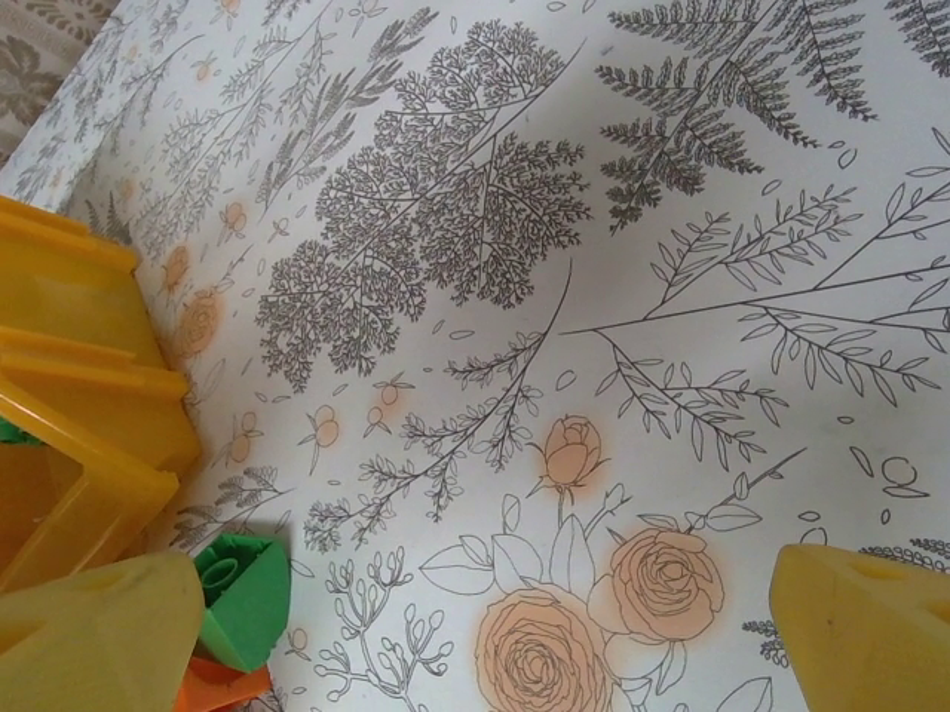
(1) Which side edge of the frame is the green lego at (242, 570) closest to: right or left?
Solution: Left.
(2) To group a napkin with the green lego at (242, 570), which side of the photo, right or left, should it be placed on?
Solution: Left.
